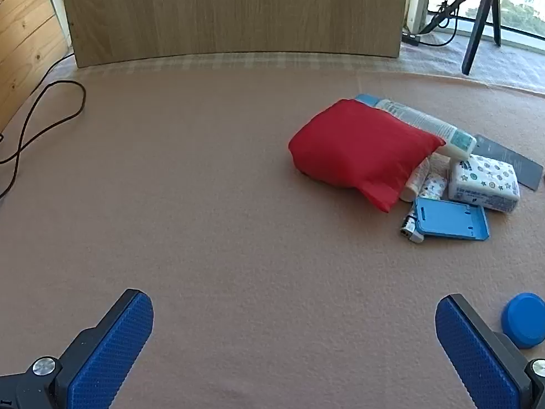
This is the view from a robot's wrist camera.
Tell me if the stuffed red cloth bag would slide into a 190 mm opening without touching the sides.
yep
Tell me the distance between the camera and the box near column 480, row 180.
Around 296 mm.
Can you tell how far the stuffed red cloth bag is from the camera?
299 mm or so.
